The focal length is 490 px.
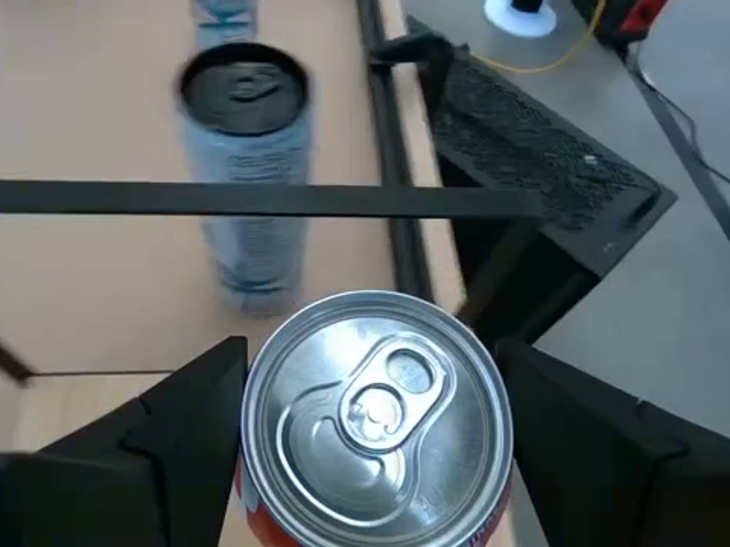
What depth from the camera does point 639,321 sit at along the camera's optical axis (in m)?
1.348

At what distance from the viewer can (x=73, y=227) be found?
33.1 centimetres

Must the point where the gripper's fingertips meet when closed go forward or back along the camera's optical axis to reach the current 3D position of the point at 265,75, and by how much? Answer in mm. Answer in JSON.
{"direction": "forward", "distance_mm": 94}

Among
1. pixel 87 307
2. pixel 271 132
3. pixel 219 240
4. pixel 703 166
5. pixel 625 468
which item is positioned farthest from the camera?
pixel 703 166

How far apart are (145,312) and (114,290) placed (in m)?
0.027

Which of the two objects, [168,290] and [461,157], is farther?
[461,157]

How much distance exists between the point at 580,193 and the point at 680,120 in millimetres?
1470

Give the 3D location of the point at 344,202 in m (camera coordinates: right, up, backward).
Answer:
(-0.006, 0.020, -0.137)

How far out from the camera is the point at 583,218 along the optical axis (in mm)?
737

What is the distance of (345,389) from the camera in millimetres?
95

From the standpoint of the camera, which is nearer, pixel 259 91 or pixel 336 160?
pixel 259 91

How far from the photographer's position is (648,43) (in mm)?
2175

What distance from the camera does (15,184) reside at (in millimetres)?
125

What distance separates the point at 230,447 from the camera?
8.9cm

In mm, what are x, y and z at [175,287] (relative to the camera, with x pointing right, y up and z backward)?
(-126, -10, -318)

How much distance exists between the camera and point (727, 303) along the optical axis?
1.432 m

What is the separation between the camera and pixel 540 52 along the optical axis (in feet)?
6.442

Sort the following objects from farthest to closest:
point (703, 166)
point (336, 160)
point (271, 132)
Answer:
point (703, 166) → point (336, 160) → point (271, 132)

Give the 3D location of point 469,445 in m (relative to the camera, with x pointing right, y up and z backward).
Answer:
(0.019, -0.032, -0.092)

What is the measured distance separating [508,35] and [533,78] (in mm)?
227

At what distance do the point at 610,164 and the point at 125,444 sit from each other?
871mm

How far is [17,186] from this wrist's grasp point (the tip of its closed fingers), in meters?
0.105

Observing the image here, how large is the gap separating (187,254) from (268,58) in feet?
0.556

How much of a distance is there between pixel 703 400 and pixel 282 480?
1.451 metres

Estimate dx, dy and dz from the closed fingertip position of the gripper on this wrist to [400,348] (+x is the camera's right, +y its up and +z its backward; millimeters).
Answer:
(5, 4, 11)

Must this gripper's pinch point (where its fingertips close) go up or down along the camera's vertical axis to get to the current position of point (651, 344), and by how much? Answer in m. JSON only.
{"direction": "down", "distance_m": 0.162}
